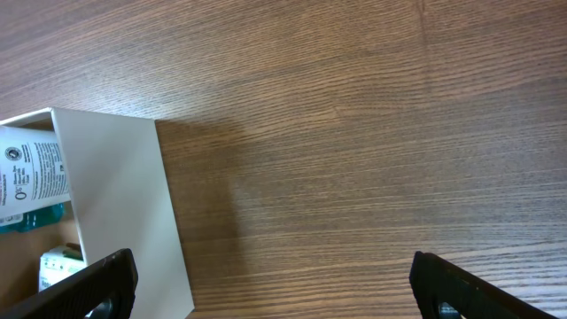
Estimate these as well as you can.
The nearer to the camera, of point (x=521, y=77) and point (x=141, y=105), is point (x=521, y=77).
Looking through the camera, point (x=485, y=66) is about 0.216m away.
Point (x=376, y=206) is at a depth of 0.237m.
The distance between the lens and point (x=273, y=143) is 0.252m.
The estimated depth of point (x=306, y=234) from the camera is 0.250m.
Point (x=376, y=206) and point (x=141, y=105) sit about 0.236m from each other.
